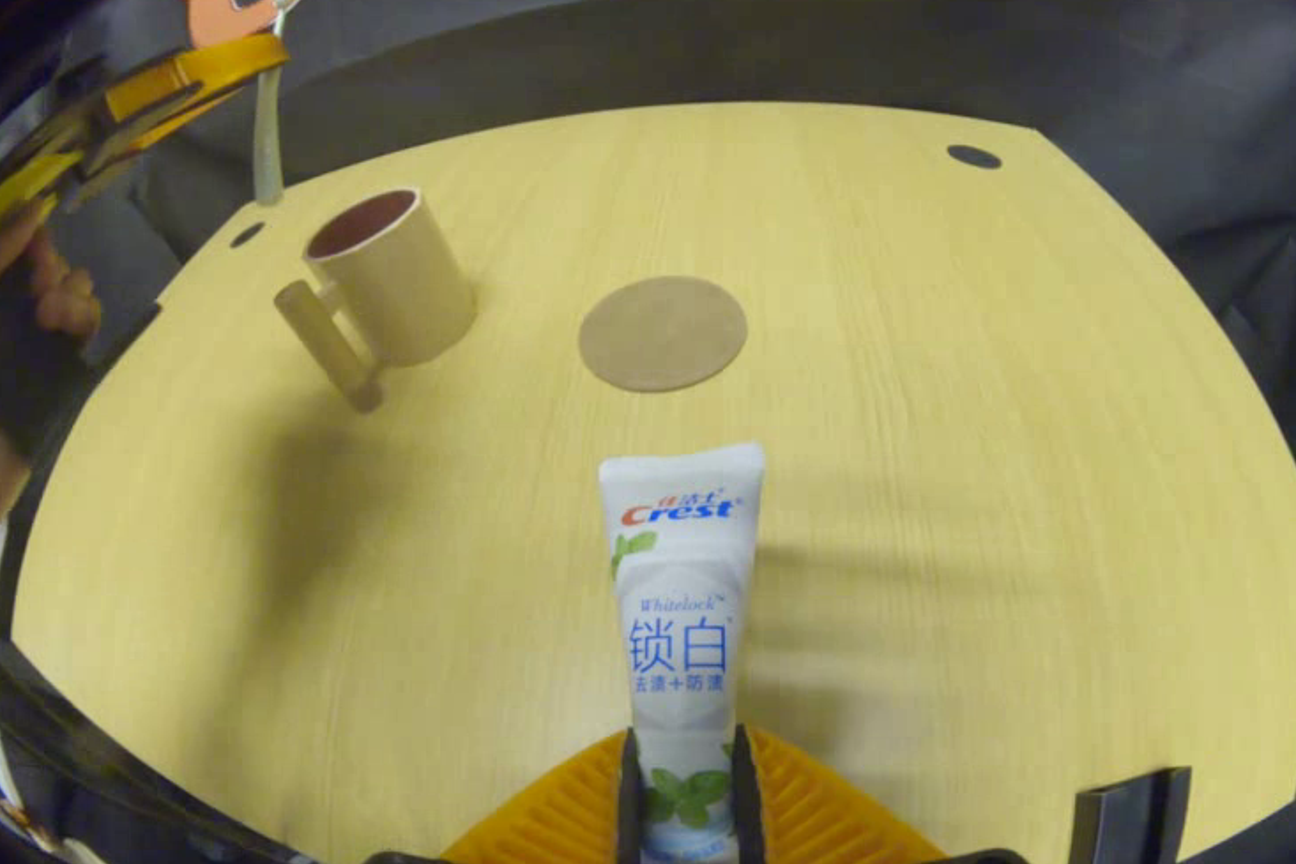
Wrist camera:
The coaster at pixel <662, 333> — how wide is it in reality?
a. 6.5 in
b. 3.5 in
b. 3.5 in
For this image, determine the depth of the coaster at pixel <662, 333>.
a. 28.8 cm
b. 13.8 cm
a. 28.8 cm
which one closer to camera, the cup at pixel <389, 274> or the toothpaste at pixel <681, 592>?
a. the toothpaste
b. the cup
a. the toothpaste
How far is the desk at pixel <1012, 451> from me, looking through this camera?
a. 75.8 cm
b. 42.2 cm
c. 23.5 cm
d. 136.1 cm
c. 23.5 cm
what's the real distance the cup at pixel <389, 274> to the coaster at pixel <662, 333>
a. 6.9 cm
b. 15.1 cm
b. 15.1 cm
